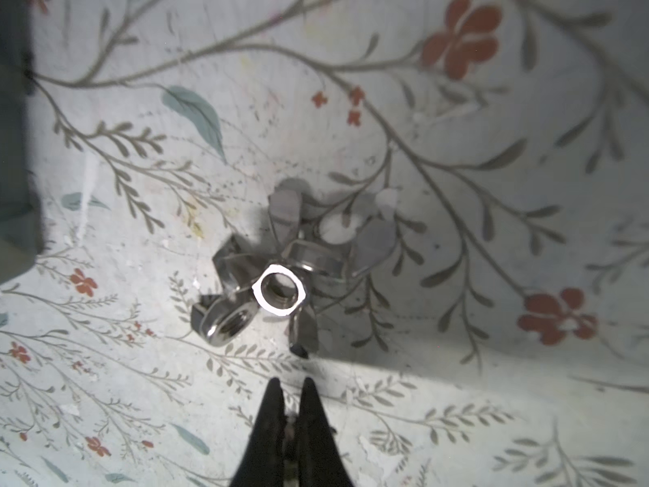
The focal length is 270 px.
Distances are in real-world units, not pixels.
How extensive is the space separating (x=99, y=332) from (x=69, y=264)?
3.5cm

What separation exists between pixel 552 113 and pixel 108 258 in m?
0.154

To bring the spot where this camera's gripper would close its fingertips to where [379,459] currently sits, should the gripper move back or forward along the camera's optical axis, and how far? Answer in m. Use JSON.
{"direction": "forward", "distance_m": 0.027}

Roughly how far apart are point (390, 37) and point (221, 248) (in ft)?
0.253

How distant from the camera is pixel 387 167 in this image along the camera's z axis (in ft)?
0.259

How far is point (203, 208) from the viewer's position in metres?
0.092

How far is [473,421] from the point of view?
0.346 ft

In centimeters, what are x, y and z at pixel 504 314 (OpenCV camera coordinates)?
(5.3, 2.0, 8.9)

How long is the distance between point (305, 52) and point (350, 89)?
0.049ft

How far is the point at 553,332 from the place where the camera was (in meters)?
0.089

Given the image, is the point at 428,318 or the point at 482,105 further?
the point at 428,318

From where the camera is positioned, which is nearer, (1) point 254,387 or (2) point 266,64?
(2) point 266,64

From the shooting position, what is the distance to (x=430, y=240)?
0.277 ft

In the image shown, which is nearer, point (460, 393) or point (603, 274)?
point (603, 274)

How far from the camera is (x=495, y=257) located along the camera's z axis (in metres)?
0.084

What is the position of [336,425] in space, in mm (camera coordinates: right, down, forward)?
(4, 72, 118)

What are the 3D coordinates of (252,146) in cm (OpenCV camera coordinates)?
(-2.3, -2.8, 8.2)

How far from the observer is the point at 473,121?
72 millimetres

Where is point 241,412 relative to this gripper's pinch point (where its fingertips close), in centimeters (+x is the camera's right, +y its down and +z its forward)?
(-2.7, 2.6, 3.2)

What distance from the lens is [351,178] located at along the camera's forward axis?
81mm

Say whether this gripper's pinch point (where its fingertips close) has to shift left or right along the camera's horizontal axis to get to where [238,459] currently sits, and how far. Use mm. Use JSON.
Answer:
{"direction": "left", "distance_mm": 33}

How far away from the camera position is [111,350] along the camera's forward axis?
0.419 ft

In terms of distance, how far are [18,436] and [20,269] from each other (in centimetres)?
18.0

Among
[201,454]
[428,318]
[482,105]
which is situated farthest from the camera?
[201,454]

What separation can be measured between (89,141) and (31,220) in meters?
0.047

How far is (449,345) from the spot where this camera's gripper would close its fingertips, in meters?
0.056

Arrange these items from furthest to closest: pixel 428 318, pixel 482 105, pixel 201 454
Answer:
pixel 201 454 > pixel 428 318 > pixel 482 105
